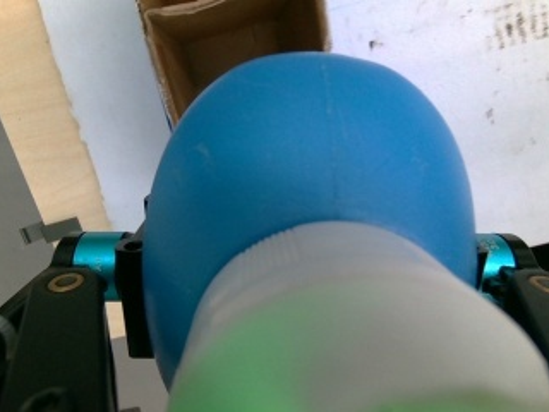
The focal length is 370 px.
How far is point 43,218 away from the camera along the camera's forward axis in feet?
1.323

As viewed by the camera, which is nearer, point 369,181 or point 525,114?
point 369,181

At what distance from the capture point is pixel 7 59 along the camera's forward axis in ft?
1.176

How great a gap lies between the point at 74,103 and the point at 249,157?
1.199ft

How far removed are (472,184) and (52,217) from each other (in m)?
0.469

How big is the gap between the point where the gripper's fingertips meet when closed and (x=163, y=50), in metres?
0.174

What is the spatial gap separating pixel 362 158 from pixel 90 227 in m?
0.397

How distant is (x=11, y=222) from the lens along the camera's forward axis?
3.555ft

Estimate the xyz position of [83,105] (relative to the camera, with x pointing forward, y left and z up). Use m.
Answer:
(0.376, 0.200, 0.105)

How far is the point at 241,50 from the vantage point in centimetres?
36.0

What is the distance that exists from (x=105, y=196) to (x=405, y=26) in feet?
1.173

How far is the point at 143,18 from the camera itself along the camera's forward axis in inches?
7.65

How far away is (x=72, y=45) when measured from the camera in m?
0.360

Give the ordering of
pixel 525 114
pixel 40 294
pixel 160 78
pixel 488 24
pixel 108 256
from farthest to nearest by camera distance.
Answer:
pixel 525 114 > pixel 488 24 > pixel 160 78 > pixel 108 256 > pixel 40 294

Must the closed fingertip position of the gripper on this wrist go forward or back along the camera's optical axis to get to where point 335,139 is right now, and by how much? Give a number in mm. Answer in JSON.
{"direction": "back", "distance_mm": 26}

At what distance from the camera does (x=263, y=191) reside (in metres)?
0.085

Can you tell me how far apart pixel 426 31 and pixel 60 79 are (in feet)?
1.216

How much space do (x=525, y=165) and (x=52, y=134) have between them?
0.512m

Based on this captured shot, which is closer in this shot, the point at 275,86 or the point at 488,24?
the point at 275,86

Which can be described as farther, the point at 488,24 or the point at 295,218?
the point at 488,24

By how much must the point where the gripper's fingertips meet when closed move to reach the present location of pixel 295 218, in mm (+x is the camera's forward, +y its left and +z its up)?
(-30, -3, 5)

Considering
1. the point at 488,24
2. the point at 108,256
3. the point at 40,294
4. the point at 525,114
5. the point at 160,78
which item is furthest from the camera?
the point at 525,114

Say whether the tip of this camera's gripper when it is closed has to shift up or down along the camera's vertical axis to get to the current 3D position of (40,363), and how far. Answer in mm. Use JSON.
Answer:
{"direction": "down", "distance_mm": 20}

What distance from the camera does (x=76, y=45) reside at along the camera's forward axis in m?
0.360

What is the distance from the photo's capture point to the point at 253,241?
84 millimetres

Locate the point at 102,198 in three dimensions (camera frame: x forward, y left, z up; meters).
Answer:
(0.402, 0.192, 0.009)

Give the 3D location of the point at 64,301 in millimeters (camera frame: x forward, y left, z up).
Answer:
(77, 45, -20)
